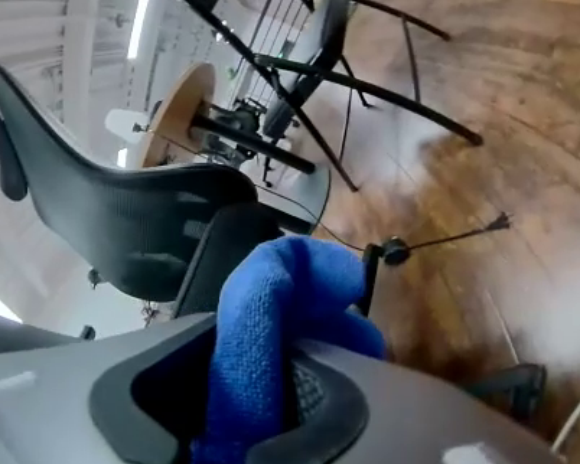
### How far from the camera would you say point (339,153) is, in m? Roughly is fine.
Roughly 1.03 metres

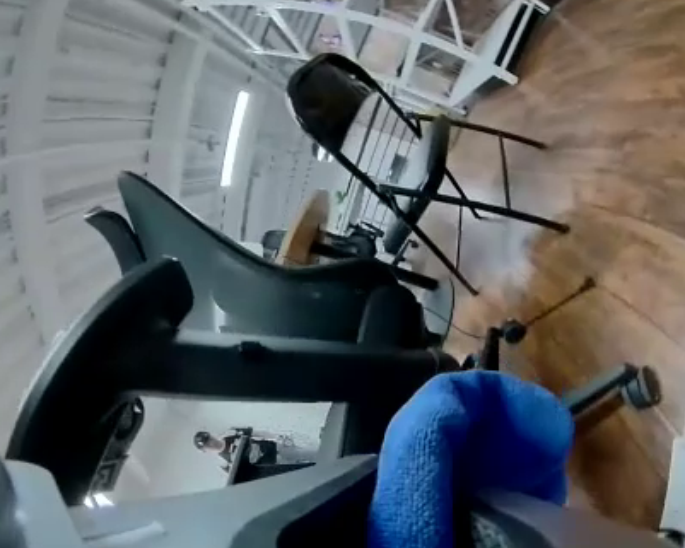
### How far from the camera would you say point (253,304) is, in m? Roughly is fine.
Roughly 0.50 metres

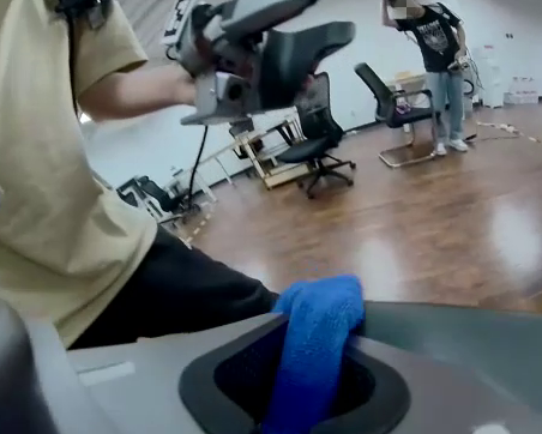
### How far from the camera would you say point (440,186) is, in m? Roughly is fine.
Roughly 0.97 metres

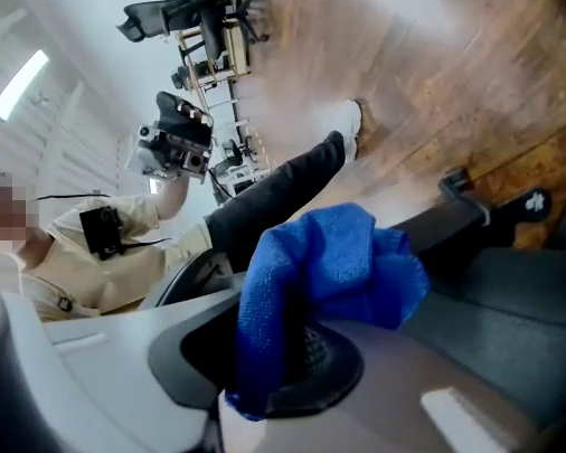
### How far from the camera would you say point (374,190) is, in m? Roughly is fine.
Roughly 0.80 metres

